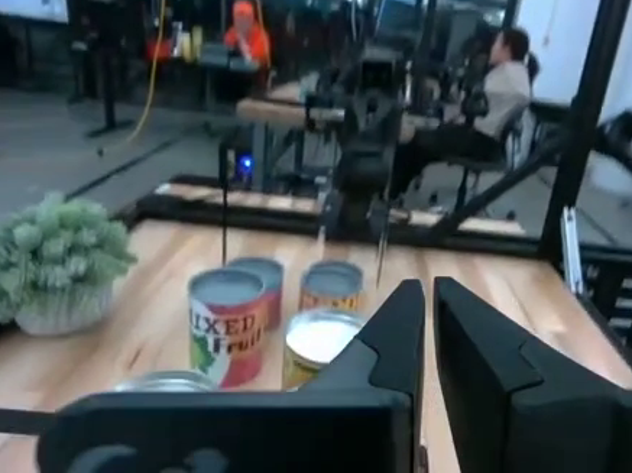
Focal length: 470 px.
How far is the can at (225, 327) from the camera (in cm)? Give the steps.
Real size: about 6.0 cm
Opposite edges: (190, 328), (264, 326)
Apparent size = sqrt((264 - 190)^2 + (328 - 326)^2) = 74 px
Distance from the camera = focal length * real size / apparent size = 470 * 6.0 / 74 = 38.1 cm
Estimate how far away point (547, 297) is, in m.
0.740
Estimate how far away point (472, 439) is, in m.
0.076
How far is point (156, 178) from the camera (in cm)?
357.2
